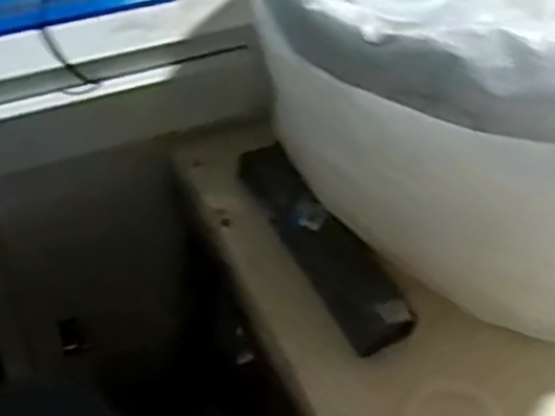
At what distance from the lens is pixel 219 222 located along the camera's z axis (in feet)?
2.159

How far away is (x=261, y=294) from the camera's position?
0.617 metres

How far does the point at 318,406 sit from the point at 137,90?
11.43 inches

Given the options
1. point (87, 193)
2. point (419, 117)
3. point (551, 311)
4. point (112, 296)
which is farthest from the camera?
point (112, 296)

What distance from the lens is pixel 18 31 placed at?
0.608 m

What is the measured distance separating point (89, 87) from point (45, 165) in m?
0.079

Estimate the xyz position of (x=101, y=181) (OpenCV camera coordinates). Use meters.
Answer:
(-0.159, -0.024, 0.690)

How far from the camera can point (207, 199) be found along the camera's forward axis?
2.174ft

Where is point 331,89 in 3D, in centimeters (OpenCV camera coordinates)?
(3.0, -6.6, 43.5)

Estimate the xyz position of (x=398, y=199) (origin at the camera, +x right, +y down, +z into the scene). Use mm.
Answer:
(75, -5, 484)

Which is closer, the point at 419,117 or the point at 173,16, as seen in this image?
the point at 419,117

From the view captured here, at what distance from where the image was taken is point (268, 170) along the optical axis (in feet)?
2.235

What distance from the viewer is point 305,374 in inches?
22.69

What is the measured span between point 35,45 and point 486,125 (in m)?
0.390

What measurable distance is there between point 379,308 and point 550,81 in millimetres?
303

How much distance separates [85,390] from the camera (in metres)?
0.939

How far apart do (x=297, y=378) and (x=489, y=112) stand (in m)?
0.296

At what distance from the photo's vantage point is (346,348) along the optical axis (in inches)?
23.48

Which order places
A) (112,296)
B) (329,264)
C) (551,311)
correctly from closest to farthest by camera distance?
(551,311) < (329,264) < (112,296)

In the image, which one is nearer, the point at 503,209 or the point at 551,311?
the point at 503,209

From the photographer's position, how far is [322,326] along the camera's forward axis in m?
0.608

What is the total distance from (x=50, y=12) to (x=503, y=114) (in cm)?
42.1

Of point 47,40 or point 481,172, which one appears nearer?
point 481,172
